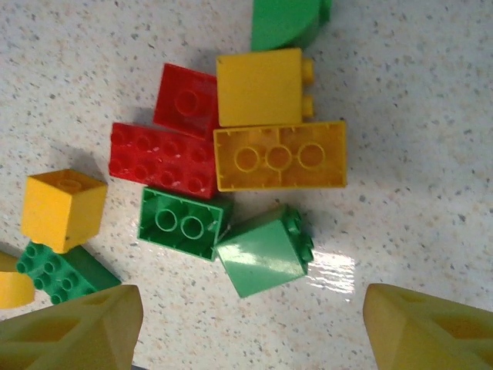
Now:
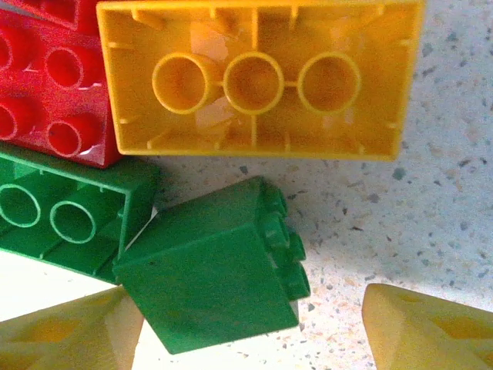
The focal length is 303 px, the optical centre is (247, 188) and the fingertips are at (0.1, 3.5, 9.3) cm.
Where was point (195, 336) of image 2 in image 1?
[253, 285]
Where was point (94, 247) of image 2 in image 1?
[201, 241]
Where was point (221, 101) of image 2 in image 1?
[264, 165]
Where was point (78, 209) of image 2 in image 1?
[196, 220]
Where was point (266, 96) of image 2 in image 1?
[284, 162]
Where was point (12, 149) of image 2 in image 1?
[169, 191]
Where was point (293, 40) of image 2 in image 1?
[294, 138]
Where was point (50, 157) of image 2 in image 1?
[186, 194]
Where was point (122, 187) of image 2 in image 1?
[218, 207]
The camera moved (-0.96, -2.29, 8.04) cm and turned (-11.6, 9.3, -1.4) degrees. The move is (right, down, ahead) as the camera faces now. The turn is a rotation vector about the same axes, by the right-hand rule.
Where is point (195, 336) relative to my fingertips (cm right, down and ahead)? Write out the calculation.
In image 1: (253, 285)
Lens distortion: small
Without the rotation = (253, 285) rotated by (11.6, -9.3, 1.4) degrees = (203, 221)
Disparity in y = 221 - 336 = -115 px
Pixels from centre = 221 - 188 = 33 px
Depth = (focal length · move down - pixels from centre · move ahead) / disparity = (303 · (-2.29) - 33 · 8.04) / (-115) = (-693.87 - 265.32) / (-115) = -959.19 / (-115) = 8.3 cm
Right of the camera = (x - centre x) · depth / focal length = (195 - 247) · 8.3 / 303 = -1.4 cm
Down from the camera = (y - centre y) · depth / focal length = (336 - 188) · 8.3 / 303 = 4.1 cm
From the fingertips = (right, down, depth) - fingertips = (-1.4, 4.1, 8.3) - (0.1, 3.5, 9.3) = (-1.5, 0.6, -1.0) cm
Between the fingers? yes
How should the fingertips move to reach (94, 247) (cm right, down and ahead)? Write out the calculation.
In image 1: (201, 241)
Lens distortion: small
Without the rotation = (201, 241) rotated by (11.6, -9.3, 1.4) degrees = (149, 178)
Disparity in y = 178 - 247 = -69 px
Pixels from centre = 178 - 188 = -10 px
Depth = (focal length · move down - pixels from centre · move ahead) / disparity = (303 · (-2.29) - (-10) · 8.04) / (-69) = (-693.87 - (-80.4)) / (-69) = -613.47 / (-69) = 8.9 cm
Right of the camera = (x - centre x) · depth / focal length = (94 - 247) · 8.9 / 303 = -4.5 cm
Down from the camera = (y - centre y) · depth / focal length = (247 - 188) · 8.9 / 303 = 1.7 cm
From the fingertips = (right, down, depth) - fingertips = (-4.5, 1.7, 8.9) - (0.1, 3.5, 9.3) = (-4.6, -1.8, -0.4) cm
Between the fingers? maybe
